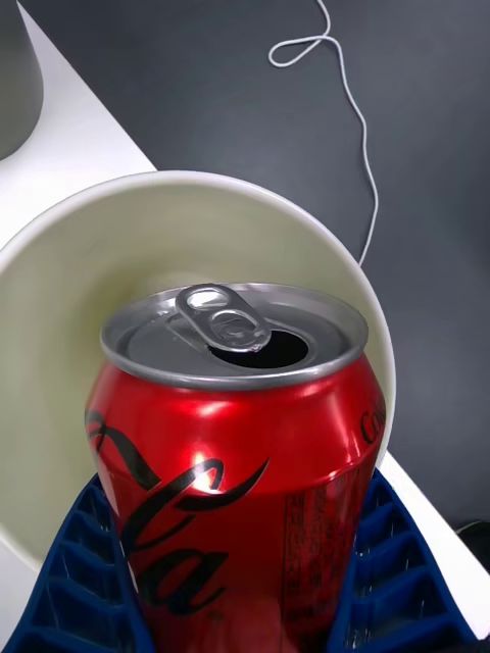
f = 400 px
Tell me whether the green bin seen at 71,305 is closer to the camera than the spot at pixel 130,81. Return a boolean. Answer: True
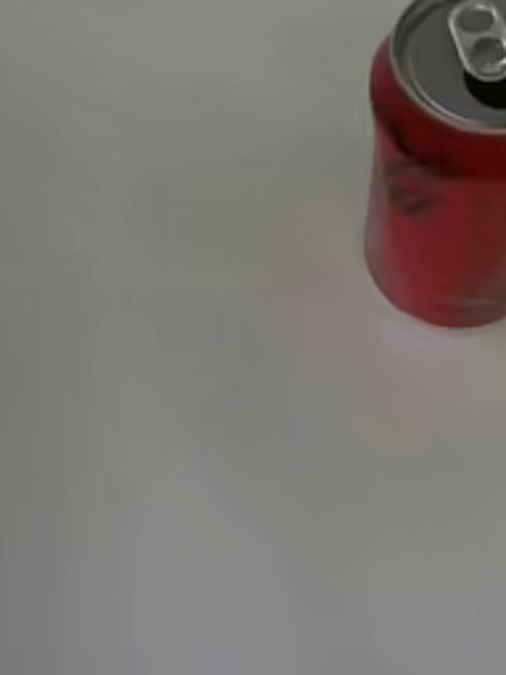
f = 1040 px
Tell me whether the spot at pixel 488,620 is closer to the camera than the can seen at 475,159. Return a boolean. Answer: False
